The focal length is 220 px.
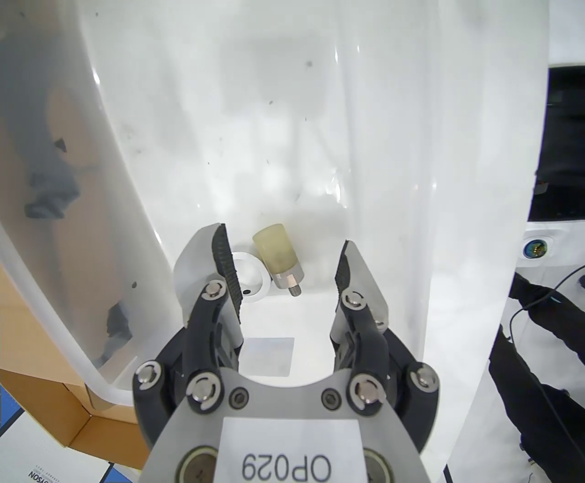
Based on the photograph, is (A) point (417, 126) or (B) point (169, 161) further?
(B) point (169, 161)

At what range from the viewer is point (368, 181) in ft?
0.50

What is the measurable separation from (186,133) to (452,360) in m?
0.31

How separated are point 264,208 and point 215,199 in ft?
0.13

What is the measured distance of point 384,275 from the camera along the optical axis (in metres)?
0.18

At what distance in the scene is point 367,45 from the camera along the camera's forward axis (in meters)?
0.12

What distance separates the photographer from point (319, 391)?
0.199 feet

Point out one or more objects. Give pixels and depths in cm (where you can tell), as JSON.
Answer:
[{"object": "clear plastic bin", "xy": [114, 192]}, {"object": "white ring", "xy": [265, 284]}, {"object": "cream rubbery stud", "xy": [275, 258], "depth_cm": 16.9}]

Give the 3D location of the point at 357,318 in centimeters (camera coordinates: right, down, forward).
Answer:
(2.8, 2.8, 8.2)

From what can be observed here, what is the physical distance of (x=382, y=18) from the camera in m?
0.12

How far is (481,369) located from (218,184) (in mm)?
306

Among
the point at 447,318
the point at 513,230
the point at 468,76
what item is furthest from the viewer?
the point at 447,318

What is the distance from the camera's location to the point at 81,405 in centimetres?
36.9

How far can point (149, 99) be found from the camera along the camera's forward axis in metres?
0.15

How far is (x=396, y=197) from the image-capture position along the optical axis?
0.505ft

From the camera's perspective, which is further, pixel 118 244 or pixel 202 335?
pixel 118 244

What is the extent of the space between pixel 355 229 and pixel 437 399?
11.9cm

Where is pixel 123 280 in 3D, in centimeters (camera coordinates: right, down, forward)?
(-12.4, 2.8, 16.6)
